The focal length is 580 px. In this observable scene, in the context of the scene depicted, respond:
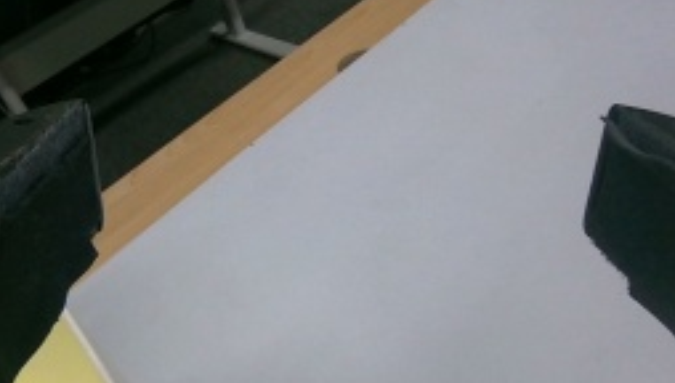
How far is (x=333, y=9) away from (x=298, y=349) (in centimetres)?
181.0

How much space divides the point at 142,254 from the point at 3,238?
0.344 m

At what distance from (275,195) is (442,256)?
0.130 meters

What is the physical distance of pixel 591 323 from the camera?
29.9 cm

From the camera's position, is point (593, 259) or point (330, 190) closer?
point (593, 259)

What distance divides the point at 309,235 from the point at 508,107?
178 mm

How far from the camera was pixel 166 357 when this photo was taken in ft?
1.098

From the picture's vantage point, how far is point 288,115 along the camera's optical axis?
0.481m

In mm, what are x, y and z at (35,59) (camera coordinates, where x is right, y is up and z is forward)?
(-861, 374, 1570)

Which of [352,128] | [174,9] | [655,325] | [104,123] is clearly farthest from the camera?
[174,9]

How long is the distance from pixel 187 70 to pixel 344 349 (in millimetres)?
1765

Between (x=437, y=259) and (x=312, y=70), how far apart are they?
0.910ft

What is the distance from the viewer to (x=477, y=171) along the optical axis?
38.9 centimetres

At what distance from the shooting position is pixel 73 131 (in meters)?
0.089

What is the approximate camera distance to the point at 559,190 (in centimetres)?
36.4

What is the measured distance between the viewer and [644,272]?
0.292 feet

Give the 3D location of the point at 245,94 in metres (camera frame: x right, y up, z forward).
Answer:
(-0.090, 0.095, 0.554)

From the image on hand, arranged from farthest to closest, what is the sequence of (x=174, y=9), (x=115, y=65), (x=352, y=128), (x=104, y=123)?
1. (x=174, y=9)
2. (x=115, y=65)
3. (x=104, y=123)
4. (x=352, y=128)

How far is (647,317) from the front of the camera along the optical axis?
295 mm

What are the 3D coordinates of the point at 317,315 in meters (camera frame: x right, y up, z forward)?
(-0.012, -0.070, 0.335)

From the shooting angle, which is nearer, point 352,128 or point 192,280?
point 192,280

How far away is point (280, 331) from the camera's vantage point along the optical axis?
332 mm

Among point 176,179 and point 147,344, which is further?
point 176,179
